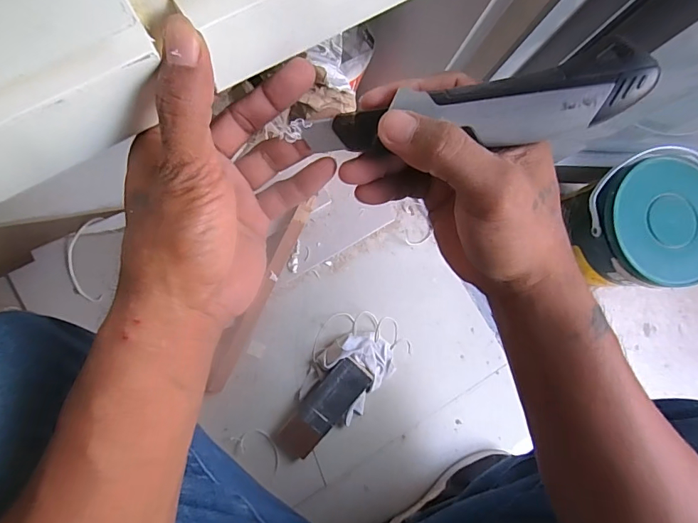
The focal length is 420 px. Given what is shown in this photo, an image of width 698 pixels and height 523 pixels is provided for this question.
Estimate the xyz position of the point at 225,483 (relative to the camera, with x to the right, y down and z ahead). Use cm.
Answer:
(-9.5, 17.3, 32.8)

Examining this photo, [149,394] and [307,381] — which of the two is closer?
[149,394]

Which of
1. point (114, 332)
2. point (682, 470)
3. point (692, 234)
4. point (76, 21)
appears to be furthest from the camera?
point (692, 234)

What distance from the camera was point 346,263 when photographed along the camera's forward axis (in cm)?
63.2

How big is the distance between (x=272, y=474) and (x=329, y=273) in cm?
29.0

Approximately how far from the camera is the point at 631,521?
0.231 m

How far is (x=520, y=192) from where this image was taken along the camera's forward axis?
201 millimetres

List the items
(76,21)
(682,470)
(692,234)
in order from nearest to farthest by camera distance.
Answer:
(76,21)
(682,470)
(692,234)

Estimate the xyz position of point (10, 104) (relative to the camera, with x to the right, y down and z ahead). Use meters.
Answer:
(-0.129, -0.060, 0.161)

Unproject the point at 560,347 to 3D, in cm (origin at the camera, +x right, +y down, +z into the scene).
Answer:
(11.9, 4.9, 23.8)

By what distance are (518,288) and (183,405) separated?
0.624 ft

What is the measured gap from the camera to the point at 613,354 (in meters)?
0.232

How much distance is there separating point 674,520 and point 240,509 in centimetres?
27.6

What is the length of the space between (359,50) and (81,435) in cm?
40.5

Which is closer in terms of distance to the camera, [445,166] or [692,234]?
[445,166]

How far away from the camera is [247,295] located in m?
0.239

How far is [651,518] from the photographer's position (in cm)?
22.4

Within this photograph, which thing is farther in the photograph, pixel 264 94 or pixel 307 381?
pixel 307 381

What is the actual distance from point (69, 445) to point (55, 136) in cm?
14.2

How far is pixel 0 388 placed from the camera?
0.240 meters

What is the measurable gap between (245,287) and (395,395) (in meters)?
0.446

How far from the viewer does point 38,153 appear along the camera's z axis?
0.197 m

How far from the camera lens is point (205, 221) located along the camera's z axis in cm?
19.7
